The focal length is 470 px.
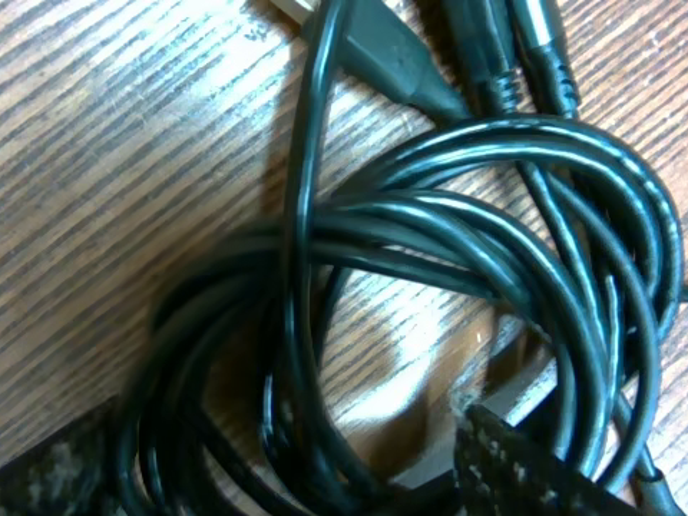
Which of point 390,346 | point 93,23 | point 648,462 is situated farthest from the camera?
point 648,462

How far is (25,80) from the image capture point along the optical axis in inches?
3.29

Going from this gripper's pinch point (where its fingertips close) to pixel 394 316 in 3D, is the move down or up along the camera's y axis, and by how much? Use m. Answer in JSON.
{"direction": "up", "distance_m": 0.020}

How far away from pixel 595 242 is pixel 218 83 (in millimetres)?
87

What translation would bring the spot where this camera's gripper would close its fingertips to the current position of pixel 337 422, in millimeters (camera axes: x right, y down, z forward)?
(7, 6, 20)

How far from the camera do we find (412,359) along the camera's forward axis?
0.115 meters

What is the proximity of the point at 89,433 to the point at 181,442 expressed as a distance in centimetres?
2.0

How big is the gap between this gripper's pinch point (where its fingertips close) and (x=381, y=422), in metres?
0.030

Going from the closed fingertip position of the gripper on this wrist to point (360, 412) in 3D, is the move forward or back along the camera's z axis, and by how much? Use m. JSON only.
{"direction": "forward", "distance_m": 0.020}

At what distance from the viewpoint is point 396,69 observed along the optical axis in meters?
0.090

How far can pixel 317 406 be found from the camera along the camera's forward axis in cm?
9.5

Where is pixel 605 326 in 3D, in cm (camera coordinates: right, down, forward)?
(5.7, 1.5, 10.7)

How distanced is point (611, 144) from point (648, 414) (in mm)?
63

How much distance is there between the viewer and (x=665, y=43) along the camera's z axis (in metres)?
0.114

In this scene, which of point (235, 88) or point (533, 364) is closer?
point (235, 88)

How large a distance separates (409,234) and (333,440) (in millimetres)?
46

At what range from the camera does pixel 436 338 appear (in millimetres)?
116

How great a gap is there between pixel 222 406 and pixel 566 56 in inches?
4.16

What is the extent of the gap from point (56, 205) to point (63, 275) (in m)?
0.015

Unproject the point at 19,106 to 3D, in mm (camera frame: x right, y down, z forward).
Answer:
(-63, -29, 84)

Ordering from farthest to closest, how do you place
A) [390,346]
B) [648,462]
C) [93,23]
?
1. [648,462]
2. [390,346]
3. [93,23]

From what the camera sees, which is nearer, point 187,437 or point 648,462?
point 187,437

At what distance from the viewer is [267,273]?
0.296ft

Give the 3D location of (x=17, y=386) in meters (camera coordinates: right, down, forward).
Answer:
(-0.071, 0.028, 0.094)

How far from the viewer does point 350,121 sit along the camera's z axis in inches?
3.93

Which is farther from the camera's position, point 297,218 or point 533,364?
point 533,364

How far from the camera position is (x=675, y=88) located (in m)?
0.117
